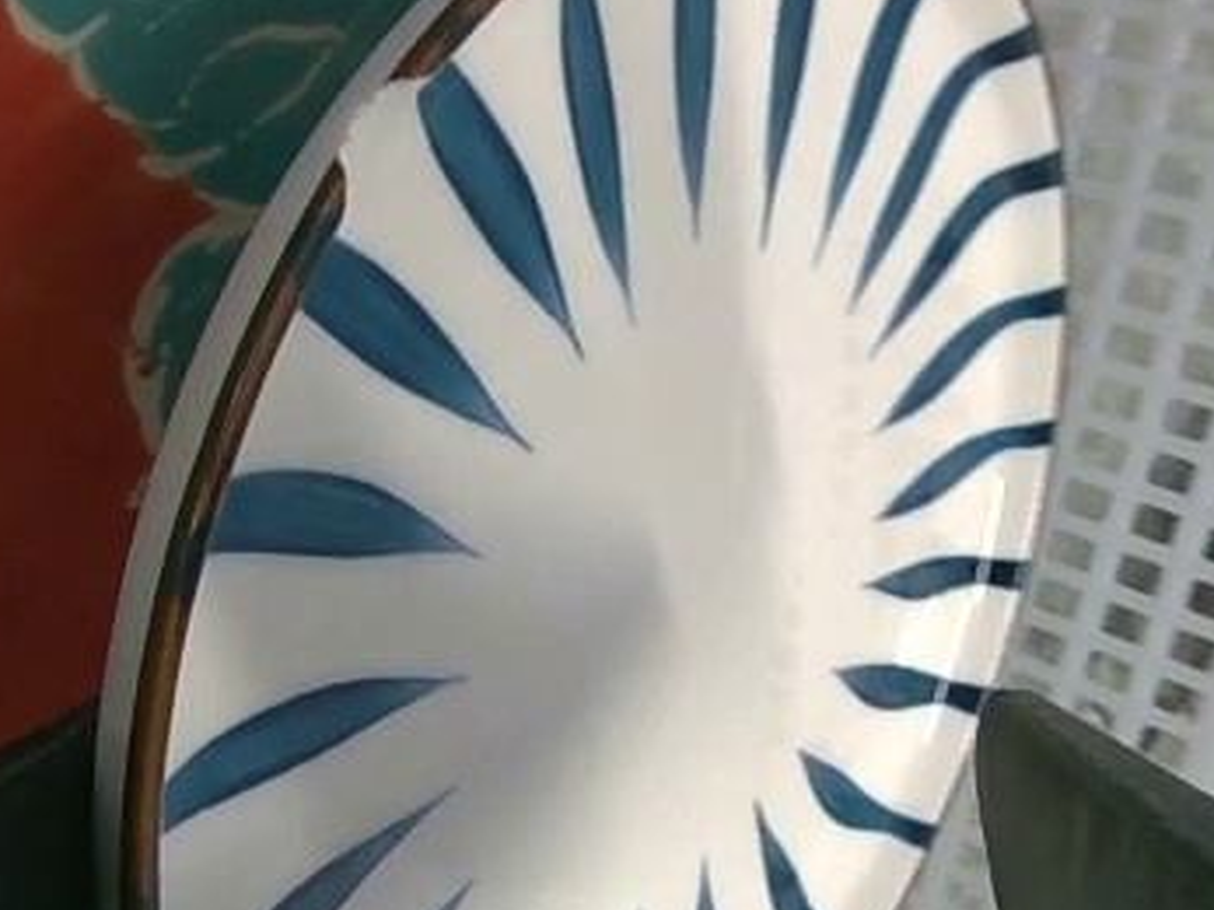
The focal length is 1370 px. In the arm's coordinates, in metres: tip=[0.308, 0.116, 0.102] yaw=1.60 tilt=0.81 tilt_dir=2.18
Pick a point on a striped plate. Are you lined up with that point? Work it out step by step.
Striped plate: pixel (565, 610)
Where the gripper would land if lowered straight down: (507, 659)
Gap right in the picture ≈ 0.009 m
Gap up in the picture ≈ 0.003 m
Picture right, in the arm's axes = (cos(yaw), sin(yaw)) = (cos(1.60), sin(1.60)) = (-0.029, 1.000)
Picture up, in the arm's axes = (-sin(yaw), cos(yaw)) = (-1.000, -0.029)
Move = gap right · picture right + gap up · picture up = 0.009 · (-0.029, 1.000) + 0.003 · (-1.000, -0.029) = (-0.003, 0.009) m
Goal = tip + move = (0.308, 0.116) + (-0.003, 0.009) = (0.305, 0.125) m
Distance to move = √((-0.003)² + 0.009²) = 0.009 m
Lined up (within 0.02 m)? 0.009 < 0.02, so yes
